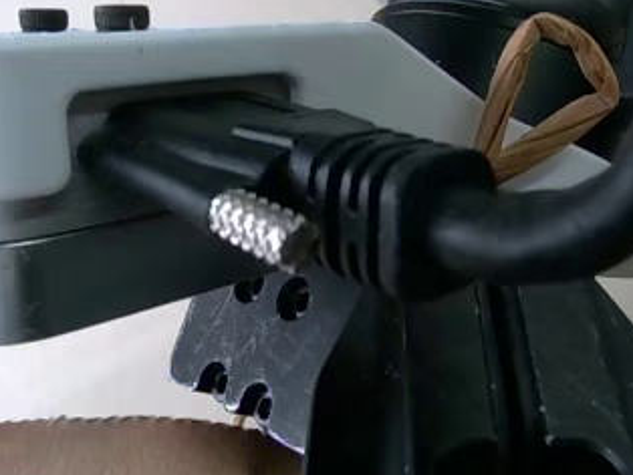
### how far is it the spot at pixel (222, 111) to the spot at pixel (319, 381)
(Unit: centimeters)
Around 2.5 centimeters.

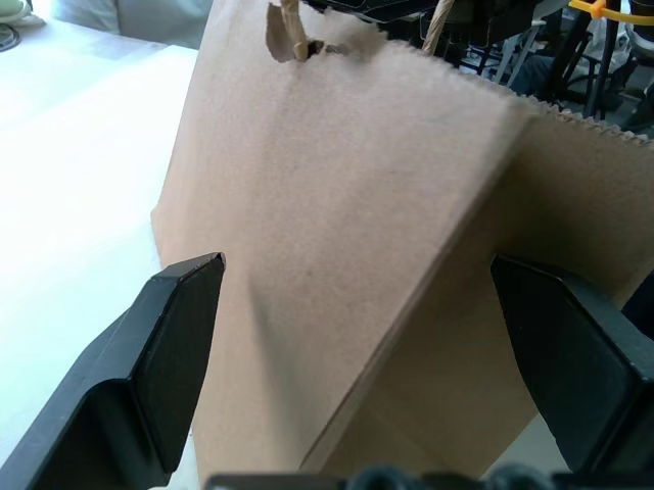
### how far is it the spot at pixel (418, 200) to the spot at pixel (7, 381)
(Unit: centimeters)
Around 16.5 centimeters.

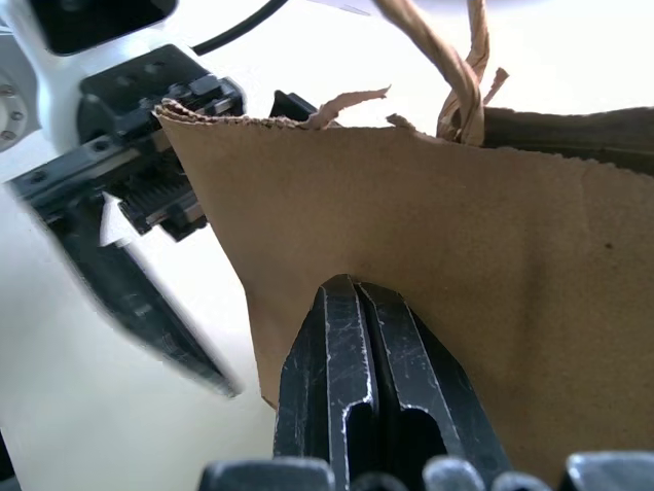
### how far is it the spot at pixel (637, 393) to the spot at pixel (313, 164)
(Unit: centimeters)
Around 7.4 centimeters.

